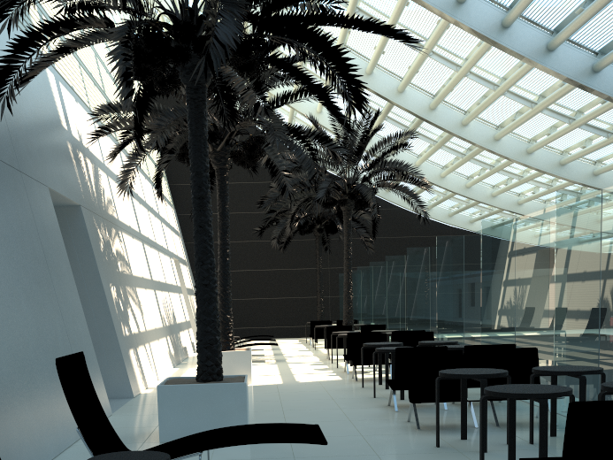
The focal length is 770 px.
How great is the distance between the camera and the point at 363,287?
84.3ft

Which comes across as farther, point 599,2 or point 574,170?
point 574,170

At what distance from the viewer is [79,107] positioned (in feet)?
51.3

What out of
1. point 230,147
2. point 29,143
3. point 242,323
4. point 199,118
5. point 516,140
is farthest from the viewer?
point 242,323

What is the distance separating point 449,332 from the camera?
14.3m

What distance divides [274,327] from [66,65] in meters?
19.6

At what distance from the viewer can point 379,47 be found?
19673 mm

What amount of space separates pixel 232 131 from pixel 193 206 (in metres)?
6.00

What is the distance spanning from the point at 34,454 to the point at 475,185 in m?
22.8

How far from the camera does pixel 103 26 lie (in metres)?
9.04

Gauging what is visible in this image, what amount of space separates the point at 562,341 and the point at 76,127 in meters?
9.76

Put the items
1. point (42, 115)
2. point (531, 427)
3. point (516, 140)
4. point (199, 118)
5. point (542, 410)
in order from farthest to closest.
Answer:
point (516, 140)
point (42, 115)
point (199, 118)
point (531, 427)
point (542, 410)

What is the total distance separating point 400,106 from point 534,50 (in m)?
6.33

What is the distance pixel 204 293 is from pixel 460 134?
46.4 feet

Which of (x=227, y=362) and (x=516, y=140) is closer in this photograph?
(x=227, y=362)

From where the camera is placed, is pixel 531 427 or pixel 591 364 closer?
pixel 531 427

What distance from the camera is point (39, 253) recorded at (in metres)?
9.38

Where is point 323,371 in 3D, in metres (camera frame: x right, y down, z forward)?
(0.38, 3.06, 16.64)

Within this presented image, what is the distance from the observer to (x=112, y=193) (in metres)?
16.8

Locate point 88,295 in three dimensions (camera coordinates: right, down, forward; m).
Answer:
(-3.61, 1.05, 12.73)

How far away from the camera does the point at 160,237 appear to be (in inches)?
956

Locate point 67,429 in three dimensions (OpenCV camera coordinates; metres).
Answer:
(-2.67, 2.18, 8.27)

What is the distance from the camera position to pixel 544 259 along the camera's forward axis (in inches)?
412
